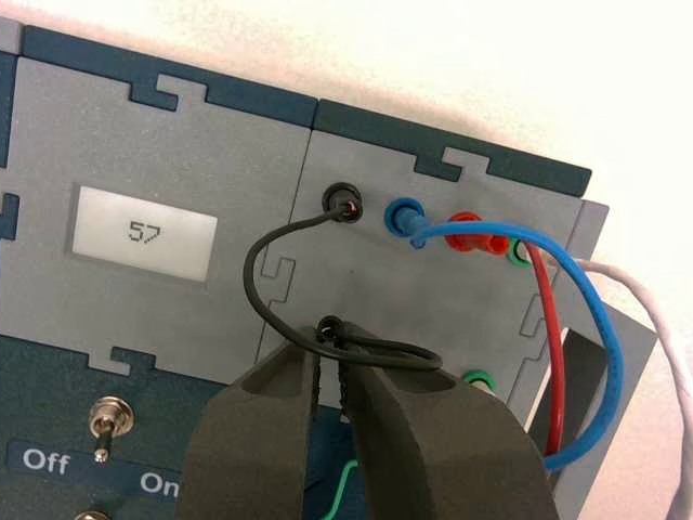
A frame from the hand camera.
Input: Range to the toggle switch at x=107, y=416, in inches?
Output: 6.5 in.
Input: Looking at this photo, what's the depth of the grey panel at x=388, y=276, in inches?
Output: 6.7 in.
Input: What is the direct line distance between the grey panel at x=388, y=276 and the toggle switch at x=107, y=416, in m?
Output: 0.118 m.
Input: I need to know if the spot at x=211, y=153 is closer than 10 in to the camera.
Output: Yes.
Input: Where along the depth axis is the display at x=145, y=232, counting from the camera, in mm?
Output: 158 mm.
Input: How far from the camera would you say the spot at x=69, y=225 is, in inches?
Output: 6.1 in.
